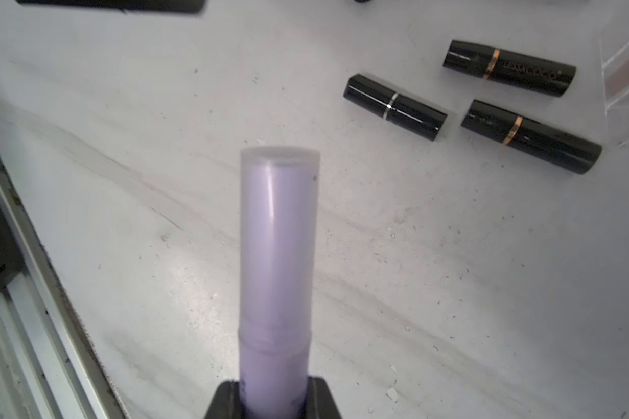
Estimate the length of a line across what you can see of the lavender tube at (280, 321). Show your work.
Real size ≈ 1.6 cm
Edge pixels: (239, 320), (310, 322)
Size in the image = √((310 − 239)² + (322 − 320)²) = 71 px
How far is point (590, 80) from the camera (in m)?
0.236
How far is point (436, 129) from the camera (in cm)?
24.4
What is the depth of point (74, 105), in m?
0.366
